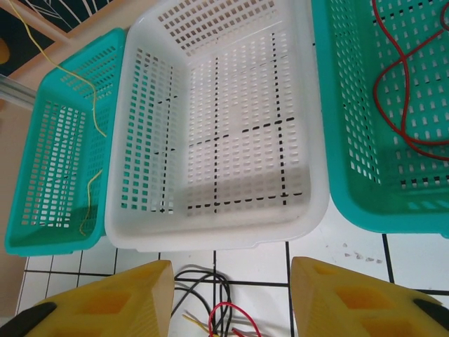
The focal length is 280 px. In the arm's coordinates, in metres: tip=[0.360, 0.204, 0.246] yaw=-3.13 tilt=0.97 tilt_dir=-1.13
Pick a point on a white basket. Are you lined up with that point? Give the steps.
White basket: pixel (133, 140)
Where the gripper would land, going straight down: (351, 276)
Offset right in the picture ≈ -0.233 m
Offset up in the picture ≈ 0.180 m
Picture right, in the arm's axes = (cos(yaw), sin(yaw)) = (cos(-3.13), sin(-3.13)) = (-1.000, -0.012)
Picture up, in the arm's axes = (-sin(yaw), cos(yaw)) = (0.012, -1.000)
Move = offset right × picture right + offset up × picture up = -0.233 × (-1.000, -0.012) + 0.180 × (0.012, -1.000) = (0.235, -0.177) m
Target = tip + move = (0.360, 0.204) + (0.235, -0.177) = (0.595, 0.027) m
Length of the move = √(0.235² + (-0.177)²) = 0.294 m
Lined up (within 0.02 m)? 0.294 ≥ 0.02, so no
